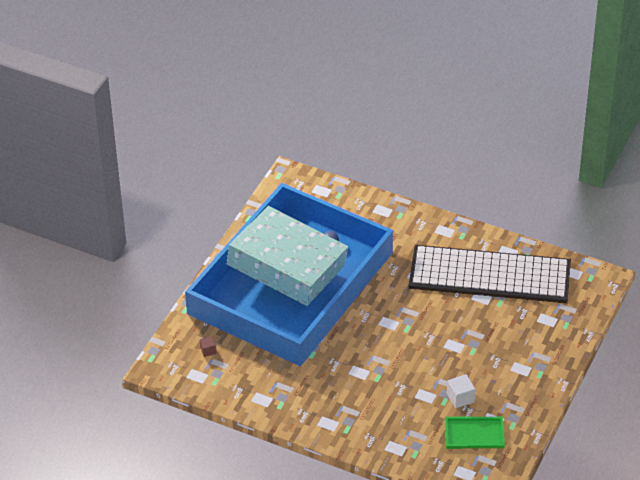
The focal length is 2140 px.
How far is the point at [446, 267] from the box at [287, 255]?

About 1.2 ft

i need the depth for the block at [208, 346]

About 15.3 ft

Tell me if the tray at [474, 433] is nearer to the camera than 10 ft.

No

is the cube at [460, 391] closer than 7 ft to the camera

No

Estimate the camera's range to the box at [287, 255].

About 15.5 ft

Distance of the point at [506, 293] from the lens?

About 15.7 ft

